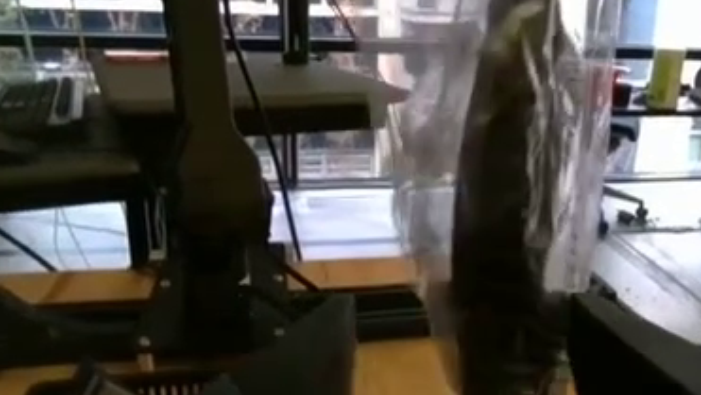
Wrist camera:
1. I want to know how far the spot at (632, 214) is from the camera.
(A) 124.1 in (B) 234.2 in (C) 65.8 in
A
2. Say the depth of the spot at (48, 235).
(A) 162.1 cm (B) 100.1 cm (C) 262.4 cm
C
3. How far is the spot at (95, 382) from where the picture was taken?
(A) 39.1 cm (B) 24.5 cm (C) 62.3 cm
A
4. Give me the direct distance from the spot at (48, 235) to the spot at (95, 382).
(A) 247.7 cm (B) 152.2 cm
A
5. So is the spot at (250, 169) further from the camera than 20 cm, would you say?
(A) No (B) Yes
B
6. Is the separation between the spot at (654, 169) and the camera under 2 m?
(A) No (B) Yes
A
